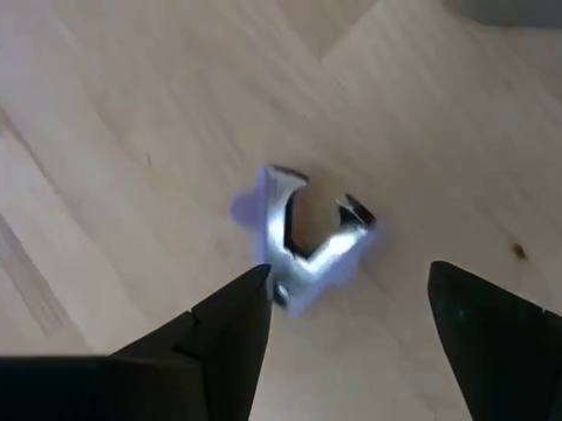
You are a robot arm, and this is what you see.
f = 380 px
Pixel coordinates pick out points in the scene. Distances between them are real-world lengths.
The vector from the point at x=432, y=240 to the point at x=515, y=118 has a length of 5 centimeters.
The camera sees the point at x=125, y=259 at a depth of 19 centimeters.
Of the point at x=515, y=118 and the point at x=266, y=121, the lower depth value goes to the point at x=515, y=118.
